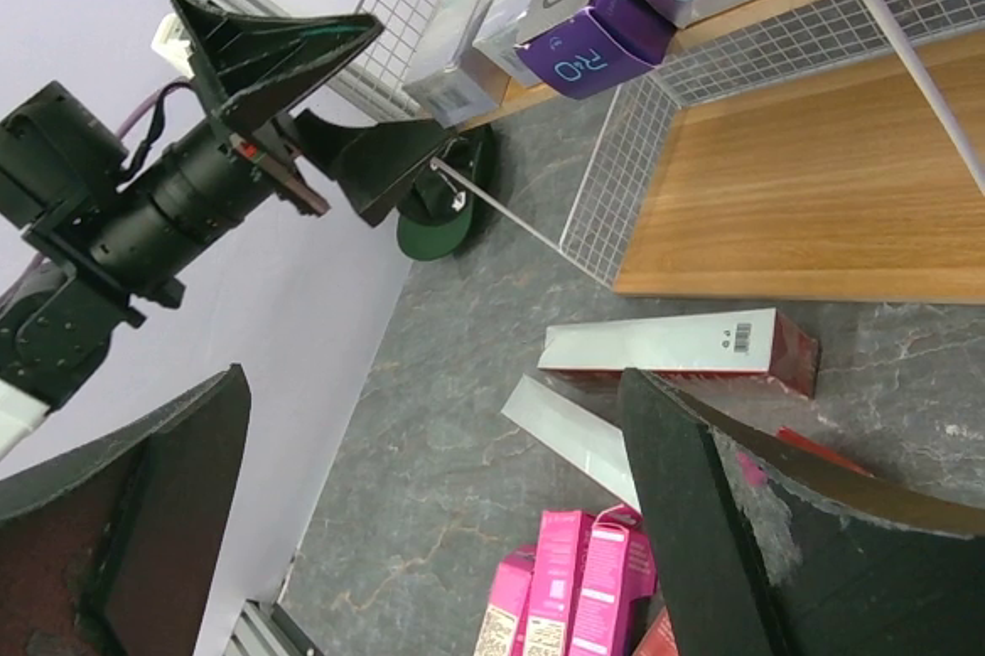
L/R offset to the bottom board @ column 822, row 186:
right: 26.8 centimetres
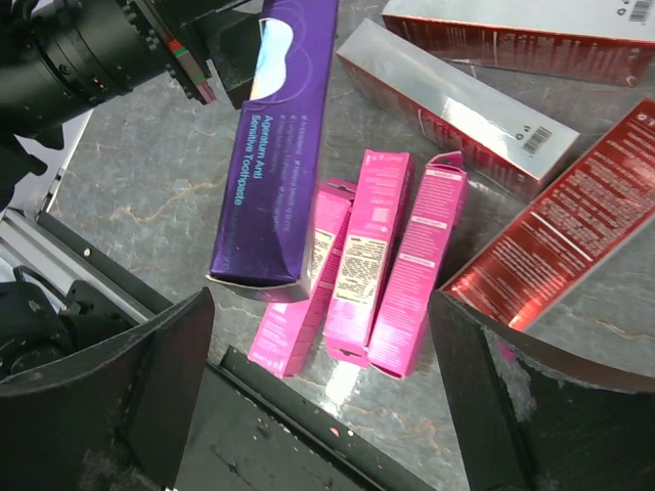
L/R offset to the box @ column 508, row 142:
right: 12.5 centimetres
